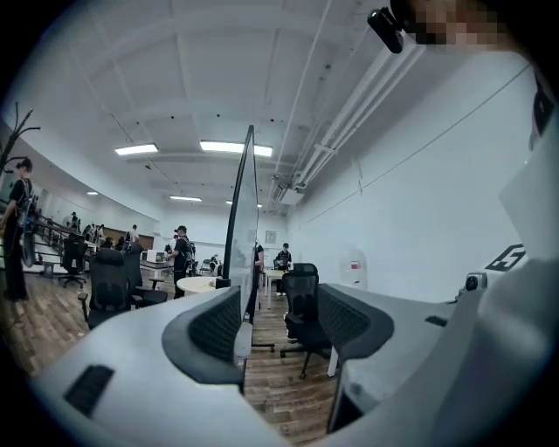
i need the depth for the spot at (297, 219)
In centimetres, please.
Roughly 459.7cm.

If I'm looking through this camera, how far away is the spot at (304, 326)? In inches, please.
45.1in from the camera.

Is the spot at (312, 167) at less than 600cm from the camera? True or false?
true

